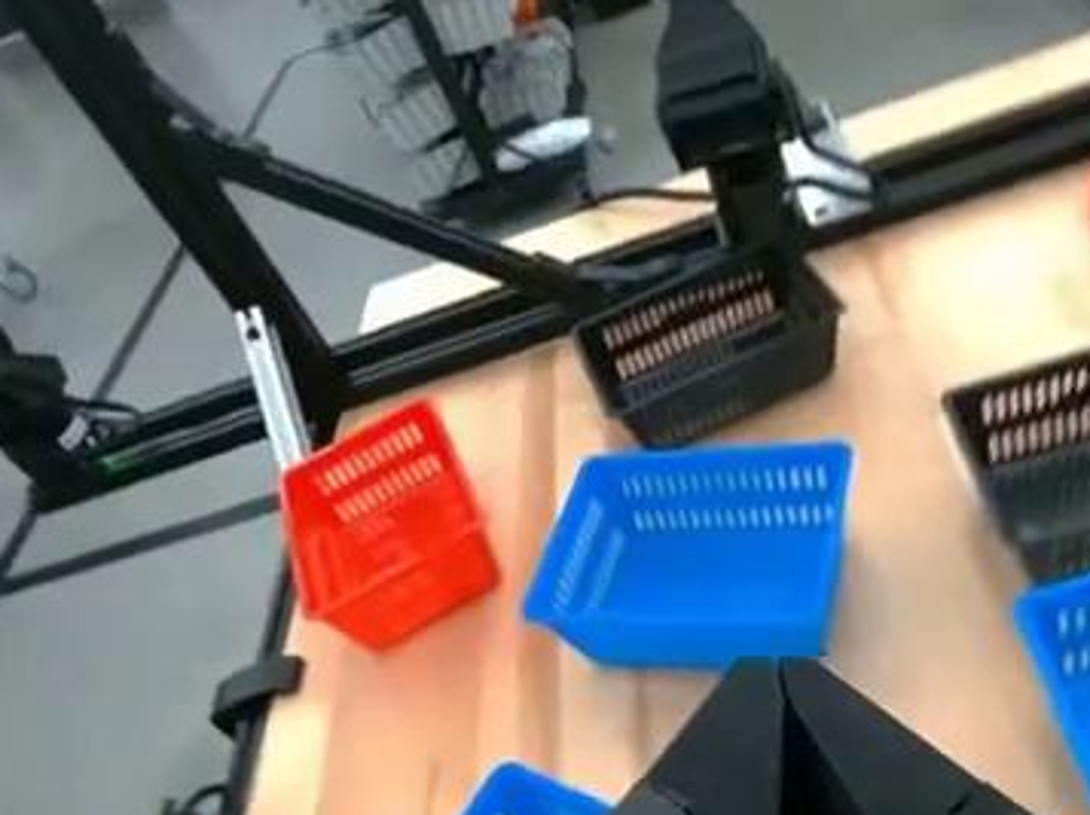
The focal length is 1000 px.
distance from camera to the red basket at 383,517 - 656 mm
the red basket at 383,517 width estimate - 128 mm
